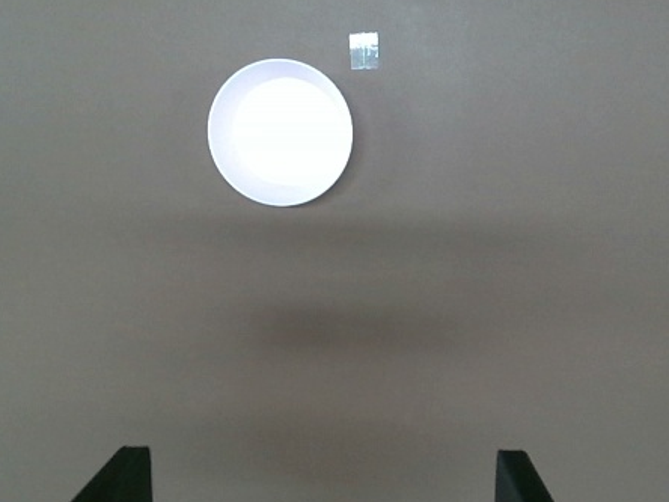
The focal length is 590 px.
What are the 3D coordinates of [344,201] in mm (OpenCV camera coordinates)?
(9, -45, 532)

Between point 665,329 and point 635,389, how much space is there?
0.215ft

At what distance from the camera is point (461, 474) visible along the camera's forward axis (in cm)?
58.4

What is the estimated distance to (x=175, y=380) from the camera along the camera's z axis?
585 millimetres

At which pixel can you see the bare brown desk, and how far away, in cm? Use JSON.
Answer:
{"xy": [58, 249], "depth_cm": 56.2}

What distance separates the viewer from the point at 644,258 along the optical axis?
1.712 ft

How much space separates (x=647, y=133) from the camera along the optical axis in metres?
0.50

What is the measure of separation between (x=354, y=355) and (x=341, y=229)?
4.84 inches

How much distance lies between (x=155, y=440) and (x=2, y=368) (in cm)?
16.8

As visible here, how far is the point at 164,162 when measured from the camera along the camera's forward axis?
0.54 meters

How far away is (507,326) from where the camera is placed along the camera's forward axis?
54.6 centimetres

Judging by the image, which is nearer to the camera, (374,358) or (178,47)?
(178,47)

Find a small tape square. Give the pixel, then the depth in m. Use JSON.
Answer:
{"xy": [363, 53], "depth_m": 0.500}

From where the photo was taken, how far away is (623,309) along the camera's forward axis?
0.53 meters

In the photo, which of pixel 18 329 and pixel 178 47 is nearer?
pixel 178 47

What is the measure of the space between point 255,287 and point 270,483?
209mm

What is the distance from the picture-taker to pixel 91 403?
597 mm

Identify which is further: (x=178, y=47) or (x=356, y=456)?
(x=356, y=456)

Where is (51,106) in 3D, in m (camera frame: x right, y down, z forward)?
(-0.252, -0.130, 0.530)
